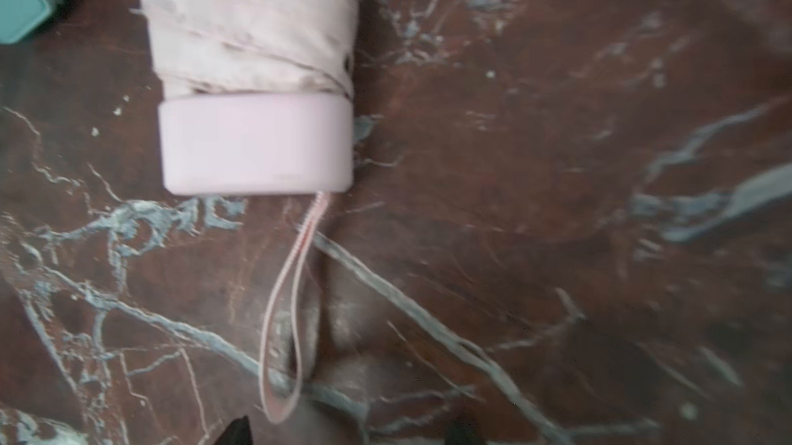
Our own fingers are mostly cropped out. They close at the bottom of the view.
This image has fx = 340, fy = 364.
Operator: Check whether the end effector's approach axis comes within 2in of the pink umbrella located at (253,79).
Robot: Nope
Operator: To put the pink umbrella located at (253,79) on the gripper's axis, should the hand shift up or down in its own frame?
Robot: Up
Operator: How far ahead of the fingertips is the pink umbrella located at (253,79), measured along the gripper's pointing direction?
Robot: Roughly 1.1in
